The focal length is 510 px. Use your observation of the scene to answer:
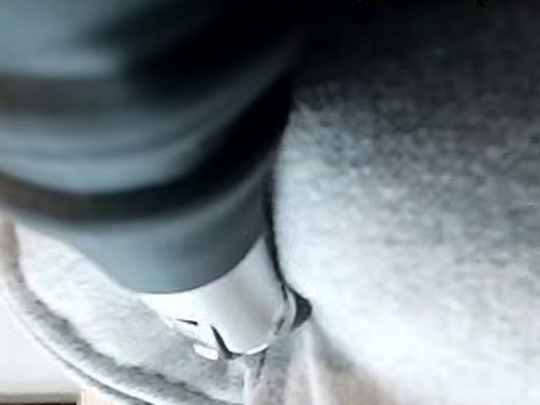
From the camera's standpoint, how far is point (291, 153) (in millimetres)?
79

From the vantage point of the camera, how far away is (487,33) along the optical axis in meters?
0.07

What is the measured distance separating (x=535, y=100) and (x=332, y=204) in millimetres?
30

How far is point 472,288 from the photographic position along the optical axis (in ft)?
0.23

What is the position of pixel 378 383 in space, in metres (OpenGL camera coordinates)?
(0.018, -0.030, -0.083)

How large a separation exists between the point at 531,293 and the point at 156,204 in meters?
0.05

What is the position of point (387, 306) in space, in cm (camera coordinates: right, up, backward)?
(1.8, -1.6, -7.8)

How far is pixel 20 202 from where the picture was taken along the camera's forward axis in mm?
79

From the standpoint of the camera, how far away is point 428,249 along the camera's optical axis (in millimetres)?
72

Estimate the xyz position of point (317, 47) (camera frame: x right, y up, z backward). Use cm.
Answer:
(0.7, 2.2, -7.6)

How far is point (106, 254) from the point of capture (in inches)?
3.09

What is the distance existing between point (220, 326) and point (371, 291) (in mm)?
28

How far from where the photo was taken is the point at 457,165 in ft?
0.23

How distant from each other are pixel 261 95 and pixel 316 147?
1.3cm

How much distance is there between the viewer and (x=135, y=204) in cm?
7.5

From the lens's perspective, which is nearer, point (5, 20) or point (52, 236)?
point (5, 20)

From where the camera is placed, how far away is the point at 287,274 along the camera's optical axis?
88 millimetres
